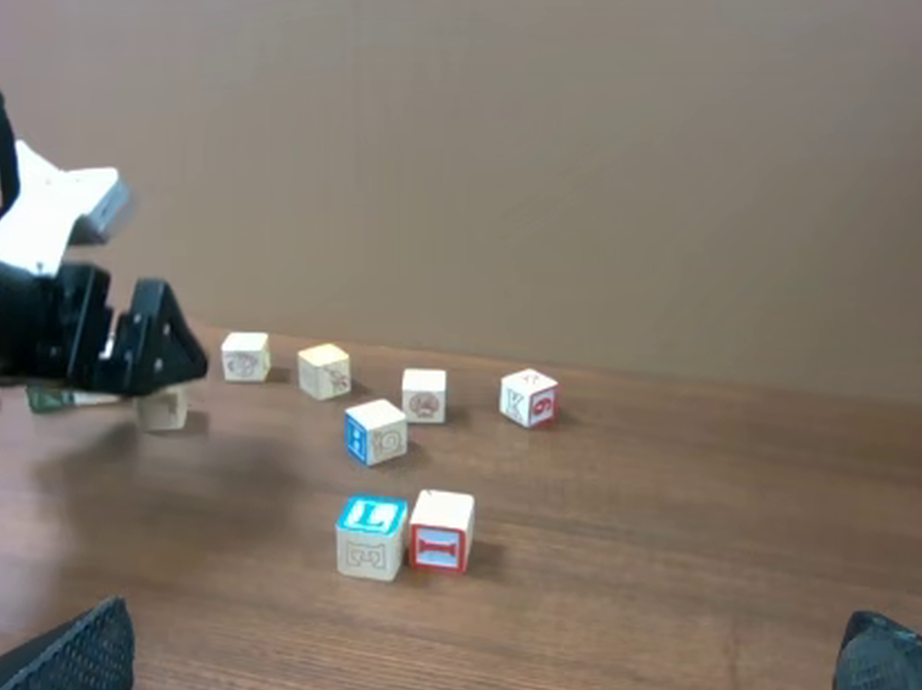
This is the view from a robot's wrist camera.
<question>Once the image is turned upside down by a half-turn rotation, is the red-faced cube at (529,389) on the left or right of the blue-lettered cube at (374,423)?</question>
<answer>left</answer>
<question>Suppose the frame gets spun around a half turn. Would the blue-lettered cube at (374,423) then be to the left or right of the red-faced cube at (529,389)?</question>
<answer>right</answer>
